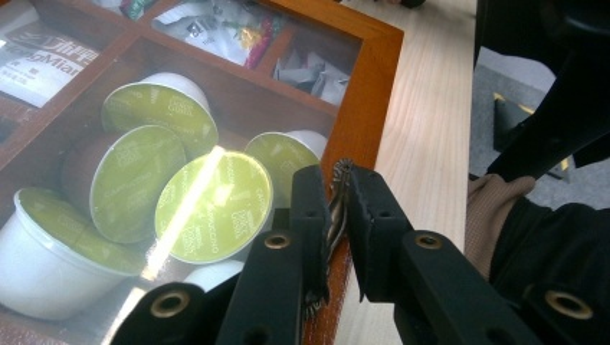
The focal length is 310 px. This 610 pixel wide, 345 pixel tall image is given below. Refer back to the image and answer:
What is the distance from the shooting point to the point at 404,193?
8.53 inches

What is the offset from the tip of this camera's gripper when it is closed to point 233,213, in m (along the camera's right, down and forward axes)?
(-0.036, 0.007, 0.001)

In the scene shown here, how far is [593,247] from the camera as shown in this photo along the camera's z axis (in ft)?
0.799

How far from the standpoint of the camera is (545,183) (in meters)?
1.240

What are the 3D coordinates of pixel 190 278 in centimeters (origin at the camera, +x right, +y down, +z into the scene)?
(-3.5, 3.3, 9.6)

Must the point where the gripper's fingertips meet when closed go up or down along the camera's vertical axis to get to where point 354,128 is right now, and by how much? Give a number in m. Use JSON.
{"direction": "up", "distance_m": 0.029}

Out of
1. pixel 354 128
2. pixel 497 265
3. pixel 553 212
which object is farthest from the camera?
pixel 553 212

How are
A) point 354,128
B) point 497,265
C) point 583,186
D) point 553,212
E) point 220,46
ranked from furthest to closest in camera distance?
point 583,186, point 553,212, point 497,265, point 220,46, point 354,128

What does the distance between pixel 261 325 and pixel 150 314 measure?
2.1 cm

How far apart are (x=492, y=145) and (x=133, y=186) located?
1469 mm

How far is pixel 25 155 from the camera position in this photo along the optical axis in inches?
3.96

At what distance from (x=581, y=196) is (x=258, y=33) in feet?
5.200

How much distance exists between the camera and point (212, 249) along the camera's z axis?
10.3 cm

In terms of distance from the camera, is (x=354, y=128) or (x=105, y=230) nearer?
(x=105, y=230)

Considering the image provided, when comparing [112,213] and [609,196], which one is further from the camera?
[609,196]

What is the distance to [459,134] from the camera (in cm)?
26.0

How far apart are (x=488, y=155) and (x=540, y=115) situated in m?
1.012

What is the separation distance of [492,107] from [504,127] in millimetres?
132

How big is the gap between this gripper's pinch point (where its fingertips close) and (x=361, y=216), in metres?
0.031

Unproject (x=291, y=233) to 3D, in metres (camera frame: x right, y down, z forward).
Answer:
(-0.003, 0.015, 0.076)

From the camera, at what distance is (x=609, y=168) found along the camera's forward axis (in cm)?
139.0

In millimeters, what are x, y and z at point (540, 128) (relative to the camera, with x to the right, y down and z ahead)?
(285, -54, 376)

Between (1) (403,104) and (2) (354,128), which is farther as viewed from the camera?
(1) (403,104)

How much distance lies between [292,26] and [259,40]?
2.5 cm

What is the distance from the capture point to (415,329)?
6.9cm

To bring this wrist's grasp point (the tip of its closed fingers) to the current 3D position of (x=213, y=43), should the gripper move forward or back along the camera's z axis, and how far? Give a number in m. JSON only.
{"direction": "forward", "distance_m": 0.058}

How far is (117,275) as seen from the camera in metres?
0.093
